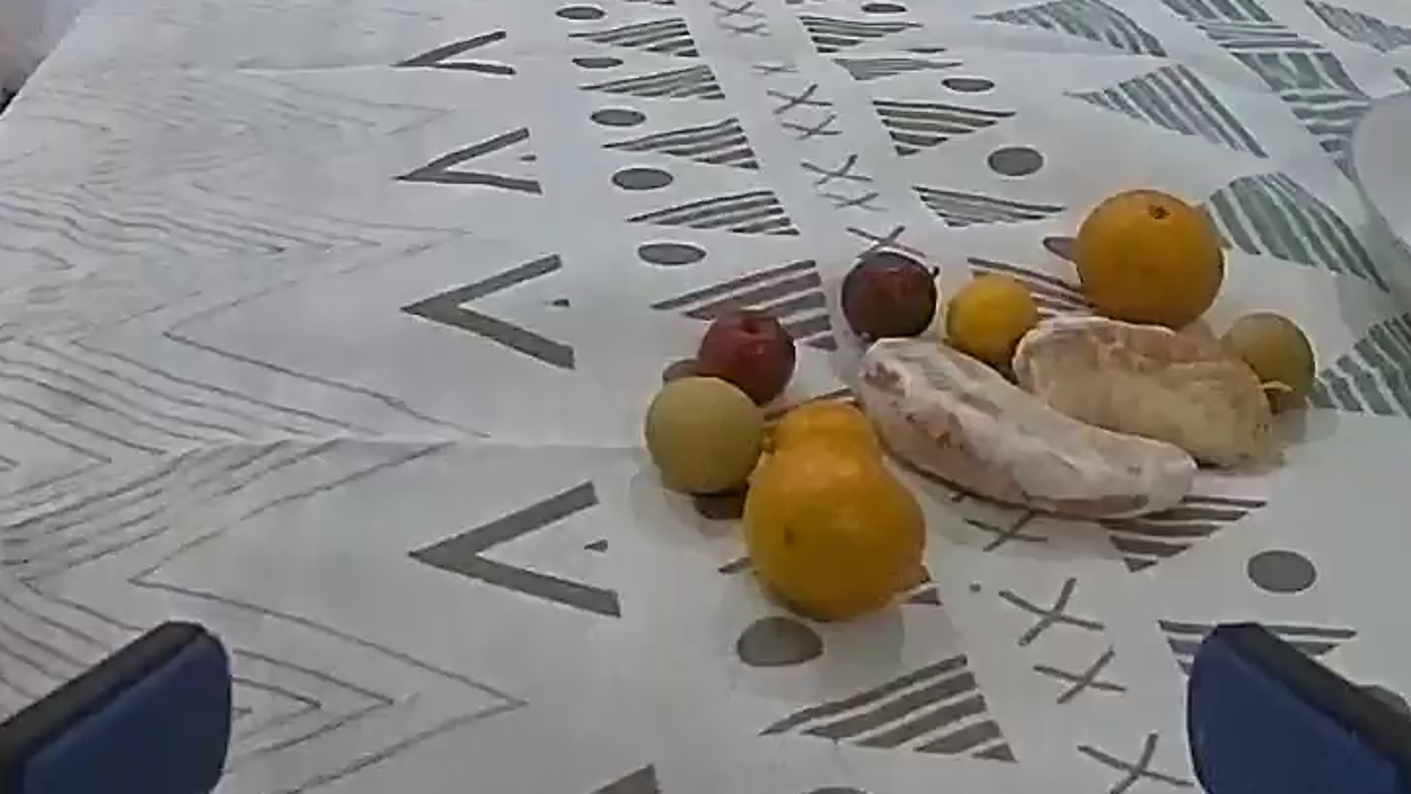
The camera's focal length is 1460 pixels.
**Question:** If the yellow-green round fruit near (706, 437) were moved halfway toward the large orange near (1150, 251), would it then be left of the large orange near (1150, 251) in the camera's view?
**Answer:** Yes

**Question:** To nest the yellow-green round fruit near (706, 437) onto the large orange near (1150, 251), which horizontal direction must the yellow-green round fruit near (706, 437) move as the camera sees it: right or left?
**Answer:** Right

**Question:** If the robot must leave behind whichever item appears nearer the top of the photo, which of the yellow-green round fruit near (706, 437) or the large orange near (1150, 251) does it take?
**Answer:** The yellow-green round fruit

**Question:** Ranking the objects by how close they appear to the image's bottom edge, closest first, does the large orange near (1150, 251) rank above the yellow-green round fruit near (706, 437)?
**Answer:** No

